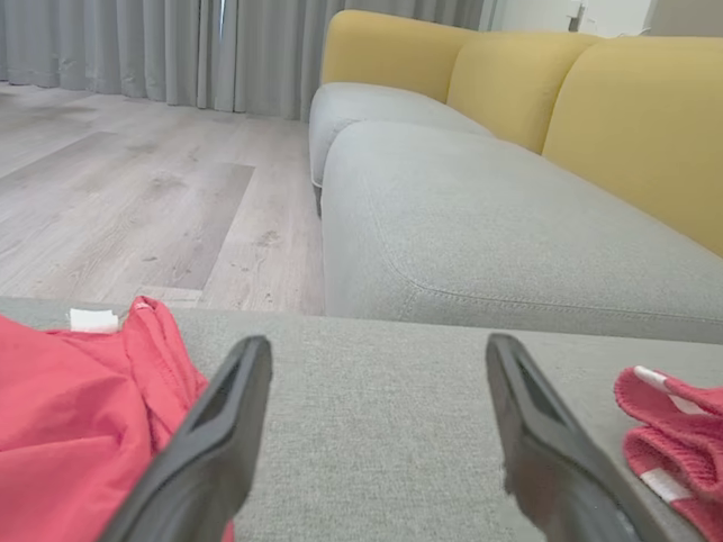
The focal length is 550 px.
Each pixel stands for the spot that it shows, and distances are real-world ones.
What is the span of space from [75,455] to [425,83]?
2.705 metres

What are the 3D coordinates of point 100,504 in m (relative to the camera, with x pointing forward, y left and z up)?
(0.184, 0.089, -0.080)

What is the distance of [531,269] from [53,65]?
3.573m

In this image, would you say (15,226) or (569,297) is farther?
(15,226)

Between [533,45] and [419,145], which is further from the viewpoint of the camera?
[533,45]

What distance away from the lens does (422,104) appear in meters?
2.128

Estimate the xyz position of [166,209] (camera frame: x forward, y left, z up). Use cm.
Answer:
(167.9, 58.1, 18.2)

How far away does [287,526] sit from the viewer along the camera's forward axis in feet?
0.678

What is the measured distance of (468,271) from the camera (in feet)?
1.973

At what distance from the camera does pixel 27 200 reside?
1.573m

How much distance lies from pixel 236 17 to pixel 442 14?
1.233m

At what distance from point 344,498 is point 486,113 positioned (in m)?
2.037

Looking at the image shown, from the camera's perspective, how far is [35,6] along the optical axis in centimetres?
320.3

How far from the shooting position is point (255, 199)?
189.6 centimetres

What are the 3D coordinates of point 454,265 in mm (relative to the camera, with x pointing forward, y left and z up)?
(608, -104, 5)

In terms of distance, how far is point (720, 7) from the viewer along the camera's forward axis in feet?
4.672

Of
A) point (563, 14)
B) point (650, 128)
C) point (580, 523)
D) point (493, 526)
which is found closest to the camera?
point (580, 523)

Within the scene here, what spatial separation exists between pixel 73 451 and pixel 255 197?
1771mm

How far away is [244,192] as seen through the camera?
1955 millimetres

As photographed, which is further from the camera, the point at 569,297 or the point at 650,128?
the point at 650,128

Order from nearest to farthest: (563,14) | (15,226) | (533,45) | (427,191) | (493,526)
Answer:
(493,526) → (427,191) → (15,226) → (533,45) → (563,14)

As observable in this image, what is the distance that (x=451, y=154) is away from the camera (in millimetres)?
1110

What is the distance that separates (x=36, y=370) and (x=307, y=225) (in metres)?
1.495
